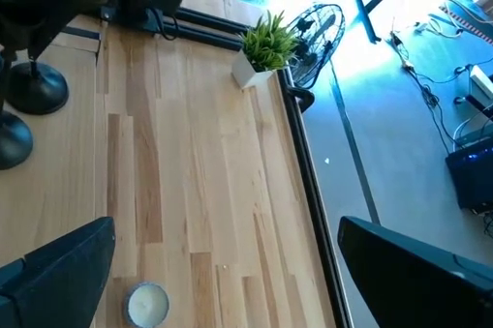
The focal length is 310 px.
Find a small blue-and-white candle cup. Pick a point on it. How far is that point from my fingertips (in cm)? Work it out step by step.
Where the fingertips would meet: pixel (233, 227), depth ≈ 10.9 cm
Small blue-and-white candle cup: pixel (146, 304), depth ≈ 43.8 cm
Forward = object depth - fingertip depth = 43.8 - 10.9 = 32.9 cm
Right of the fingertips ≈ -9.0 cm
Down from the fingertips ≈ 16.5 cm
Distance = sqrt(forward^2 + right^2 + down^2) = sqrt(32.9^2 + (-9.0)^2 + 16.5^2) = 37.9 cm
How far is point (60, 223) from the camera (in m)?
0.319
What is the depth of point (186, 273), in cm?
50.4
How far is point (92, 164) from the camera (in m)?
0.357
